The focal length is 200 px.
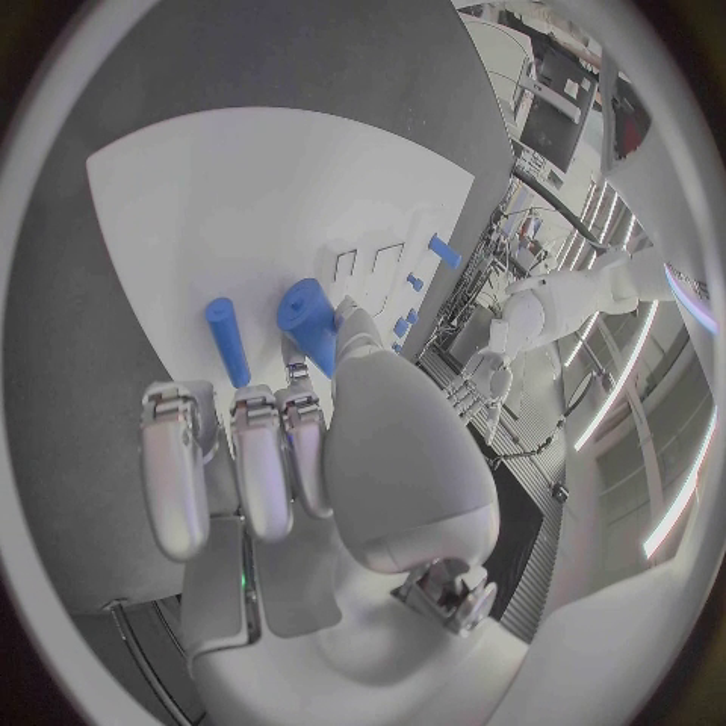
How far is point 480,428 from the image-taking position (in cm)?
115.5

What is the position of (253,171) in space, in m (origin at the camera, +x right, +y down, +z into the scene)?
(-0.045, -0.067, 0.067)

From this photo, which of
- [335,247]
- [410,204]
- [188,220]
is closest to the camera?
[188,220]

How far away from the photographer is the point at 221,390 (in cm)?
12.5

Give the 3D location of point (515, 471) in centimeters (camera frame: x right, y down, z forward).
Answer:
(115.5, 63.1, 113.3)

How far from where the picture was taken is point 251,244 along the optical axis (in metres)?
0.088

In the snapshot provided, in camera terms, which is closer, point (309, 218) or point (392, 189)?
point (309, 218)

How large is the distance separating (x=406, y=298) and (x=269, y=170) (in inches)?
9.71

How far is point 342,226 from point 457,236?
0.316 metres

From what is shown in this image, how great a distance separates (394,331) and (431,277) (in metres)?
0.118

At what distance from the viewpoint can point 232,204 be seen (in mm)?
70

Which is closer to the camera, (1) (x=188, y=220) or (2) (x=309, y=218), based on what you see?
(1) (x=188, y=220)

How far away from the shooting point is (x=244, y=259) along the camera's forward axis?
8.9 centimetres

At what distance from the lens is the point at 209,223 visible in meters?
0.067

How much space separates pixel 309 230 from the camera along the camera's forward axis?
10.9 cm

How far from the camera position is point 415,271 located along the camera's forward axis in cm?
25.4

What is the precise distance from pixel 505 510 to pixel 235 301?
64.60 inches

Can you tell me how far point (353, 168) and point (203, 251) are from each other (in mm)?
91

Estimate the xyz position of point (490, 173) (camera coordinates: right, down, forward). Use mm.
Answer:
(262, -295, 278)

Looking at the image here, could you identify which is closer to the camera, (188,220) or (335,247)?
(188,220)

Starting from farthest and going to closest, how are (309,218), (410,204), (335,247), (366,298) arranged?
(366,298) > (410,204) > (335,247) > (309,218)

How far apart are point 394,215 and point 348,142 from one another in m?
0.076

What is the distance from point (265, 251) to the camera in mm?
96
